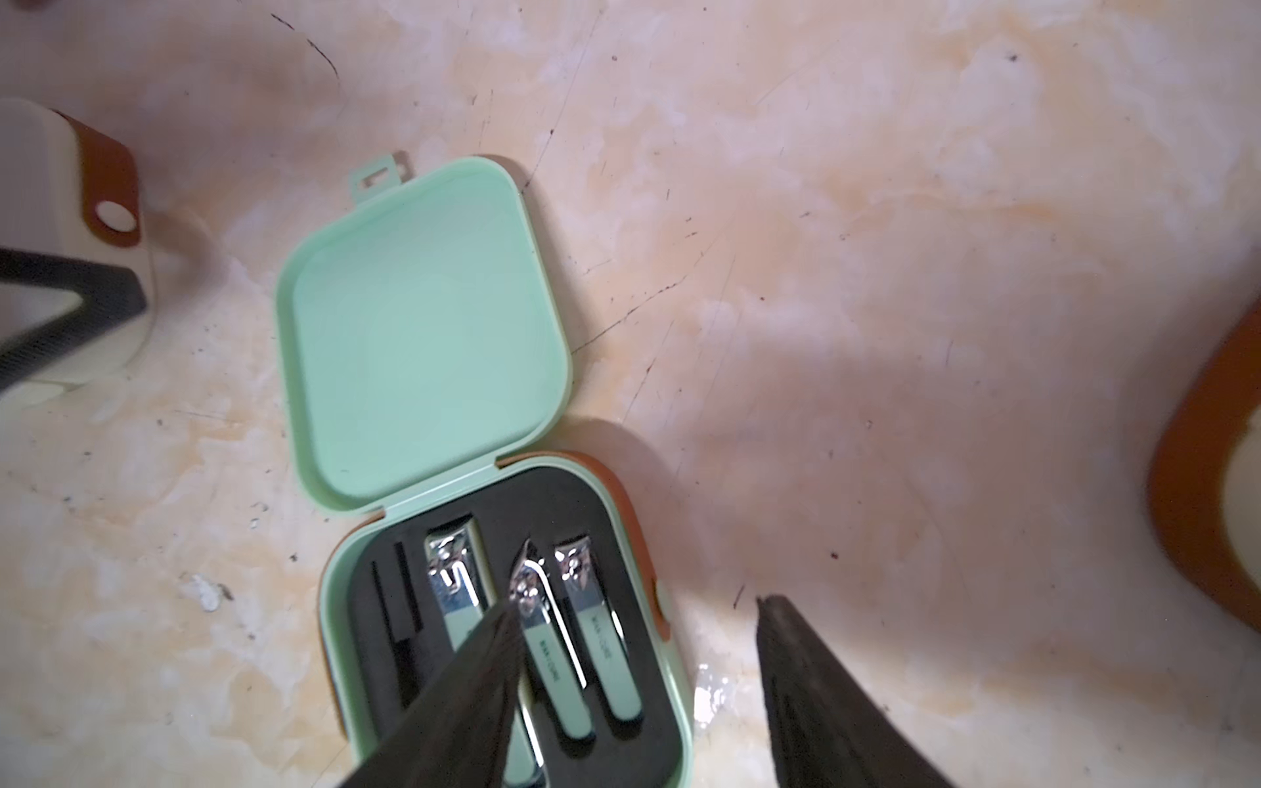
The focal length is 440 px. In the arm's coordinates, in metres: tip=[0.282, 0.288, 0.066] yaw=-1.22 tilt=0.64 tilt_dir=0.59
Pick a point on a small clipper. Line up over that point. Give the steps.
Small clipper: pixel (597, 625)
Spot straight below the gripper: (660, 578)
Gap right in the picture ≈ -0.020 m
Gap up in the picture ≈ -0.014 m
Picture right, in the arm's axes = (cos(yaw), sin(yaw)) = (cos(-1.22), sin(-1.22)) = (0.344, -0.939)
Picture up, in the arm's axes = (-sin(yaw), cos(yaw)) = (0.939, 0.344)
Move = gap right * picture right + gap up * picture up = -0.020 * (0.344, -0.939) + (-0.014) * (0.939, 0.344) = (-0.020, 0.014) m
New position = tip + move = (0.282, 0.288) + (-0.020, 0.014) = (0.262, 0.302) m
Length of the move = sqrt((-0.020)^2 + 0.014^2) = 0.024 m
Lined up to begin with (within 0.02 m)? 0.024 >= 0.02, so no
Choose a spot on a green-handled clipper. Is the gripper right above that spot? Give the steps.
Green-handled clipper: pixel (448, 546)
Spot straight below the gripper: (660, 578)
Gap right in the picture ≈ -0.070 m
Gap up in the picture ≈ 0.009 m
Picture right, in the arm's axes = (cos(yaw), sin(yaw)) = (cos(-1.22), sin(-1.22)) = (0.344, -0.939)
Picture up, in the arm's axes = (-sin(yaw), cos(yaw)) = (0.939, 0.344)
Move = gap right * picture right + gap up * picture up = -0.070 * (0.344, -0.939) + 0.009 * (0.939, 0.344) = (-0.016, 0.069) m
New position = tip + move = (0.282, 0.288) + (-0.016, 0.069) = (0.266, 0.357) m
Length of the move = sqrt((-0.016)^2 + 0.069^2) = 0.071 m
Lined up (within 0.02 m)? 0.071 >= 0.02, so no
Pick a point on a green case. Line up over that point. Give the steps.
Green case: pixel (427, 373)
Spot straight below the gripper: (660, 578)
Gap right in the picture ≈ -0.089 m
Gap up in the picture ≈ 0.067 m
Picture right, in the arm's axes = (cos(yaw), sin(yaw)) = (cos(-1.22), sin(-1.22)) = (0.344, -0.939)
Picture up, in the arm's axes = (-sin(yaw), cos(yaw)) = (0.939, 0.344)
Move = gap right * picture right + gap up * picture up = -0.089 * (0.344, -0.939) + 0.067 * (0.939, 0.344) = (0.032, 0.107) m
New position = tip + move = (0.282, 0.288) + (0.032, 0.107) = (0.314, 0.395) m
Length of the move = sqrt(0.032^2 + 0.107^2) = 0.112 m
Lined up to begin with (within 0.02 m)? 0.112 >= 0.02, so no
